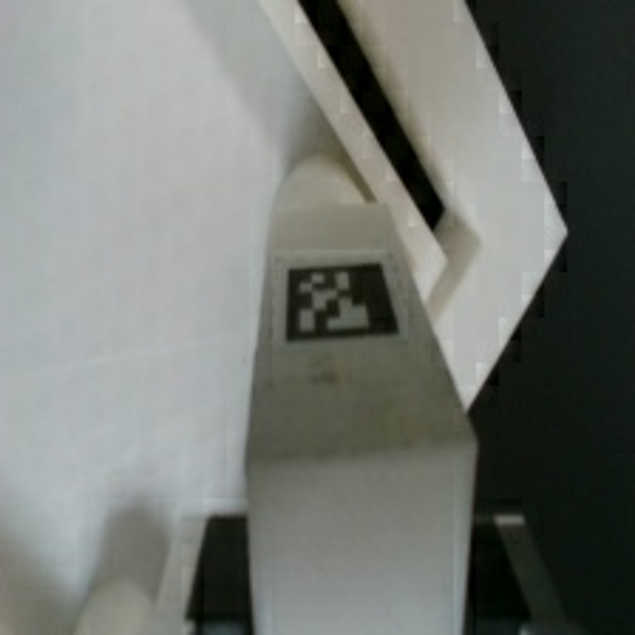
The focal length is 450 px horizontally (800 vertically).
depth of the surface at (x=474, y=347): 14 cm
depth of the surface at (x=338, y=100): 13 cm
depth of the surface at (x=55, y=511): 16 cm
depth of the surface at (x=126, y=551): 17 cm
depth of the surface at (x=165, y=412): 16 cm
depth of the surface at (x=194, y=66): 14 cm
